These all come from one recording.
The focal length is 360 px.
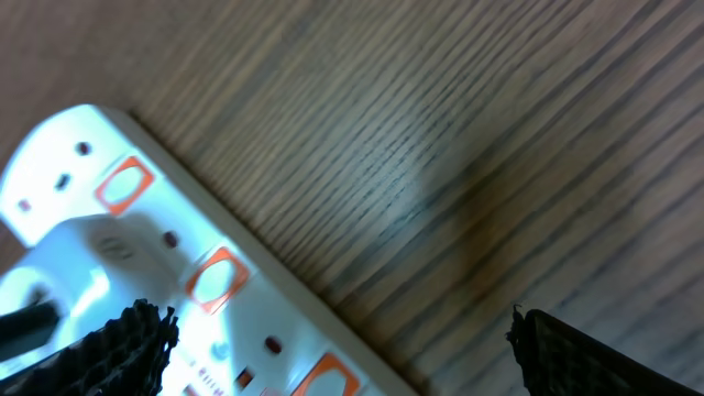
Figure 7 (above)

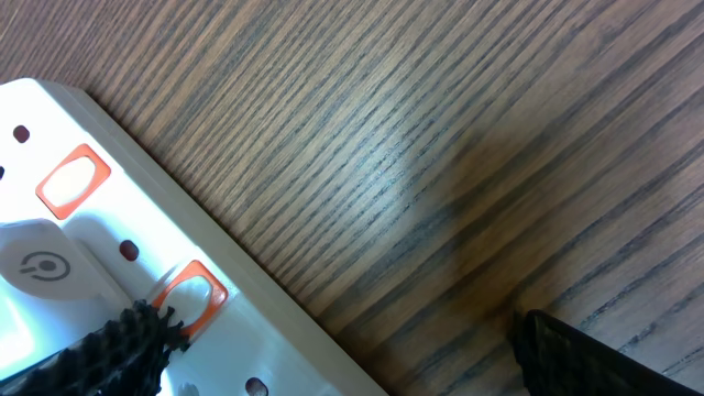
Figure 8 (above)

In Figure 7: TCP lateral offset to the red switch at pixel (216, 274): Left: 0.049 m.
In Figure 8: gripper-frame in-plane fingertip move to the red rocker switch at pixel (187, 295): Left: 0.046 m, then up: 0.003 m.
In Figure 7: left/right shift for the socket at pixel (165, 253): Left: 0.069 m.
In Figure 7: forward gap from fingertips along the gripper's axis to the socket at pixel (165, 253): 0.040 m.
